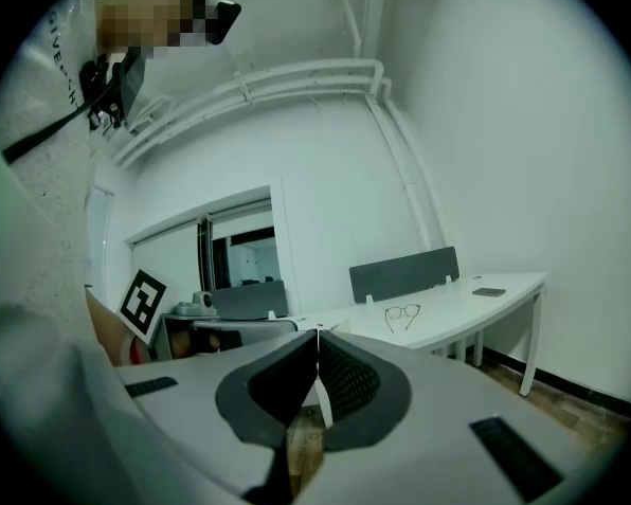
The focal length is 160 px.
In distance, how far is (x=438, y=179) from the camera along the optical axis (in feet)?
3.54

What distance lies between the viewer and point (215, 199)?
131.5 cm

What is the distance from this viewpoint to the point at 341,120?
4.462ft

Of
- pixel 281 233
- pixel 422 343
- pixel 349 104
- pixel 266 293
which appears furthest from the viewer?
pixel 349 104

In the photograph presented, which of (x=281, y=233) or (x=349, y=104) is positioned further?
(x=349, y=104)

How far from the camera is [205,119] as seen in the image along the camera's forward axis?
1280mm

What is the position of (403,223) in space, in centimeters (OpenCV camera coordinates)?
(70.9, -22.9, 117.5)

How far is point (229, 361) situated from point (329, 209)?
4.063 feet

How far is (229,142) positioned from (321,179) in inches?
45.53

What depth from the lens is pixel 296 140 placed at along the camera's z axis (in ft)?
4.42

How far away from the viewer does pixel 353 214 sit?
120.9 cm

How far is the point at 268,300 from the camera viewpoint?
3.470ft

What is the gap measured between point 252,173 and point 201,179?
600 mm

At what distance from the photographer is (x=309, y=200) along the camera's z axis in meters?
1.25

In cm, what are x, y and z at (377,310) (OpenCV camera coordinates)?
(34.0, 32.1, 81.9)

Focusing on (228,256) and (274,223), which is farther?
(228,256)

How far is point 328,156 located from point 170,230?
1.89 metres

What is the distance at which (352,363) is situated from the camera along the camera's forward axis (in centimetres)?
7.4

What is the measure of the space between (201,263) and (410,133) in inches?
95.96

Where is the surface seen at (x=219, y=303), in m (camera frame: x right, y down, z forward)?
(-0.728, 0.386, 1.085)

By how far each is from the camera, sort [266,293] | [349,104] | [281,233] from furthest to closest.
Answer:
[349,104] → [281,233] → [266,293]

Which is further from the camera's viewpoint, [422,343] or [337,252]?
[337,252]

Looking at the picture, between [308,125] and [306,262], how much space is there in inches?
54.09
